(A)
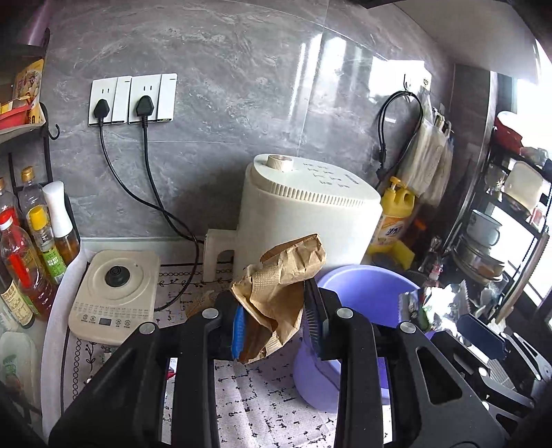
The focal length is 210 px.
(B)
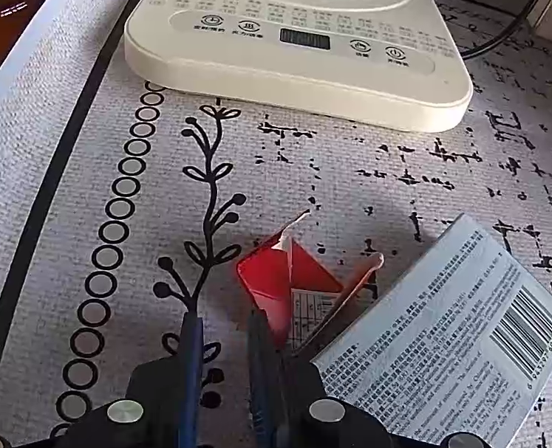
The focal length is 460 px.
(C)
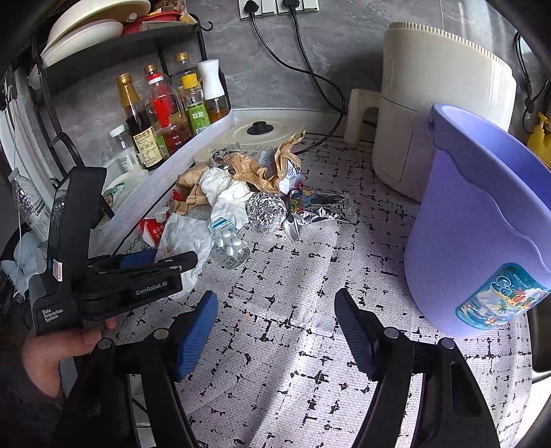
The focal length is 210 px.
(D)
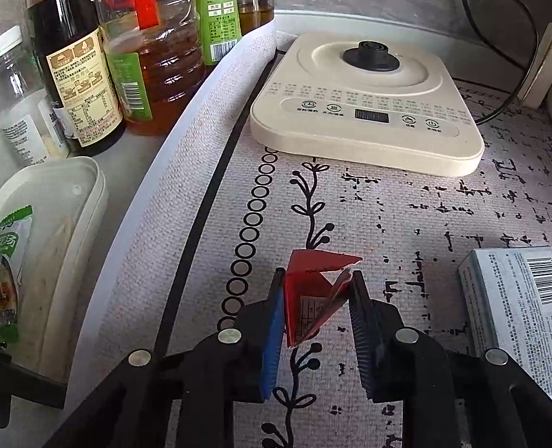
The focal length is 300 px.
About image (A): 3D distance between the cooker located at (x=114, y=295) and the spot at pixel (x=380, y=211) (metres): 0.46
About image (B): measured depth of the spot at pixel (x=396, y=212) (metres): 0.18
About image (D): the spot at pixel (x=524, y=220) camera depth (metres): 0.16
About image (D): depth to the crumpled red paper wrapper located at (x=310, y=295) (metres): 0.12
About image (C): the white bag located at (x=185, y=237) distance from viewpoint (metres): 0.23
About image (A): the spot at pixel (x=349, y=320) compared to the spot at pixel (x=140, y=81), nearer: spot at pixel (x=349, y=320)
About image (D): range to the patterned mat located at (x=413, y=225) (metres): 0.17
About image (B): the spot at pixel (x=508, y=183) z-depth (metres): 0.21
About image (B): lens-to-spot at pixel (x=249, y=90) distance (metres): 0.19
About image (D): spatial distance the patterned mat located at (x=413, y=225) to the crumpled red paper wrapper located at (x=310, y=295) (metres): 0.09
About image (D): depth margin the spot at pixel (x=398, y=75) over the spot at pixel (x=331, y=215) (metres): 0.06
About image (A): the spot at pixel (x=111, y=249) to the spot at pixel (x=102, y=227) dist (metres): 0.05
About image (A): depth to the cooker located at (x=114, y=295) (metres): 0.28
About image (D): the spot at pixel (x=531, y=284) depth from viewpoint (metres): 0.11
